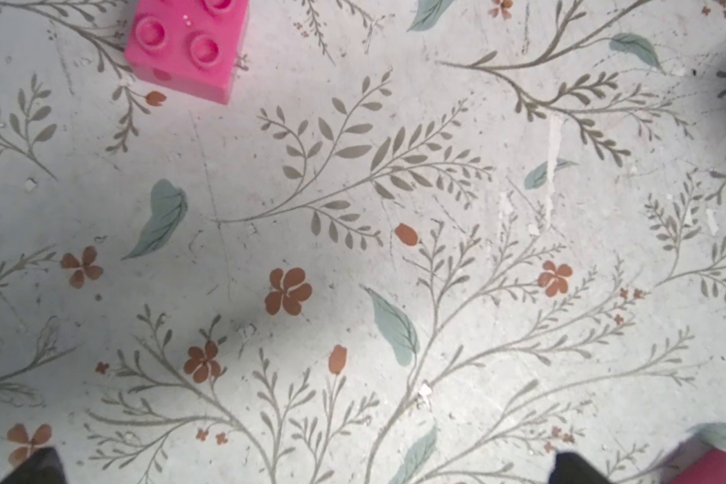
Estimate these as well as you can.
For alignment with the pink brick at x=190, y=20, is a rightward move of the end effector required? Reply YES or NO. NO.
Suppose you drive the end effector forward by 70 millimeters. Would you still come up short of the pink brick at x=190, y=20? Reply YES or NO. YES.
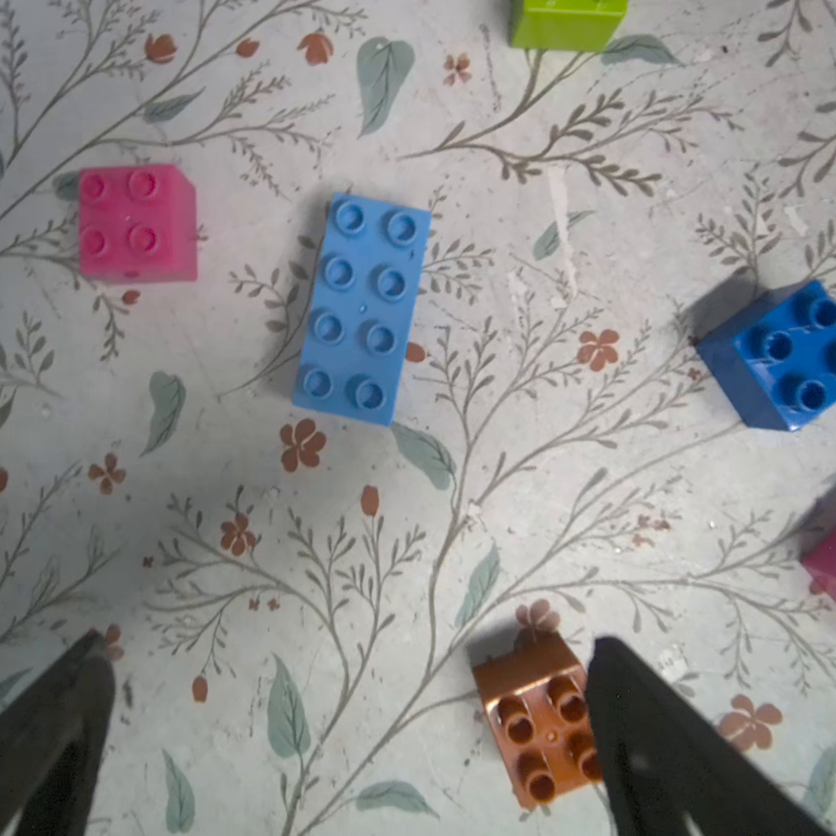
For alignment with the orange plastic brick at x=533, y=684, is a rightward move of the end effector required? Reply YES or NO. YES.
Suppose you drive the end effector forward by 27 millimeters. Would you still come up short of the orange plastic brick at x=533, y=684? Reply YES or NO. YES.
